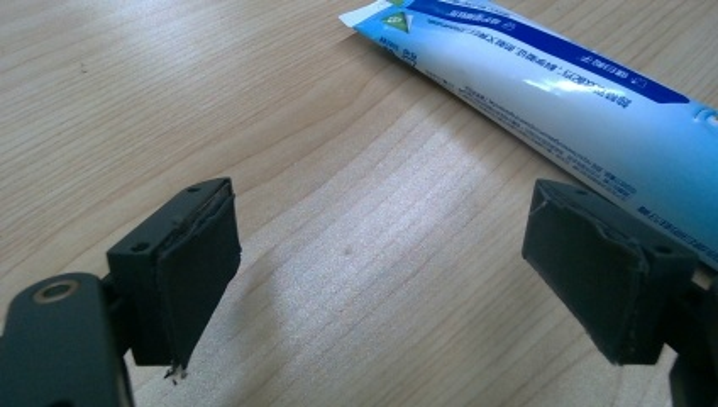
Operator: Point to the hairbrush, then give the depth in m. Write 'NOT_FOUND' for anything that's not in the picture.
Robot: NOT_FOUND
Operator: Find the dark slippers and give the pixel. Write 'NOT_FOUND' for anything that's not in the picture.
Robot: NOT_FOUND
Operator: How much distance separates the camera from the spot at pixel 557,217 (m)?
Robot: 0.083
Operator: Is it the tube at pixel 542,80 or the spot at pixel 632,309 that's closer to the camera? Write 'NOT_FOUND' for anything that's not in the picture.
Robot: spot at pixel 632,309
